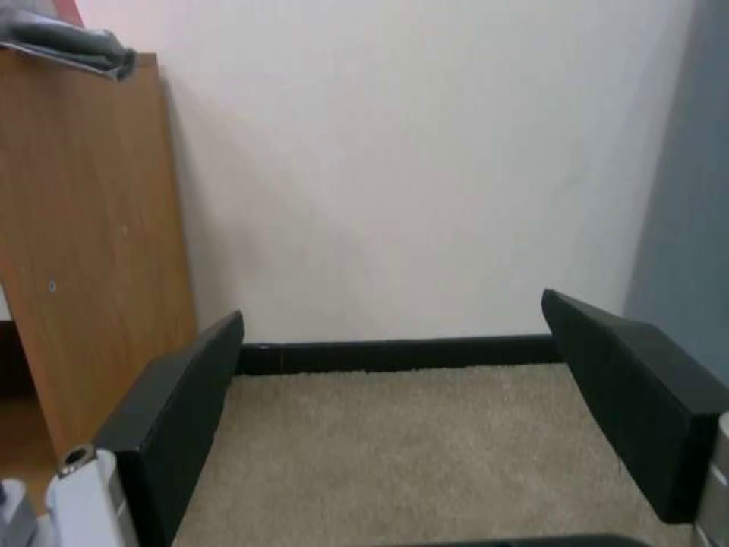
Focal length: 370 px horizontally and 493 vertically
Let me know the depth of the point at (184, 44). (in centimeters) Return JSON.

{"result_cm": 55.3}

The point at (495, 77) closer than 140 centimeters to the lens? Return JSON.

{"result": true}

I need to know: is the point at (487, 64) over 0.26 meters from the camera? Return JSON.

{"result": true}

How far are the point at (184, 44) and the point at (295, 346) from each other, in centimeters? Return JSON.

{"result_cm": 42.4}

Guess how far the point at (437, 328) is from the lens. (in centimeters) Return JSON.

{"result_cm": 73.2}

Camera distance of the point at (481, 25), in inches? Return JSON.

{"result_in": 22.3}

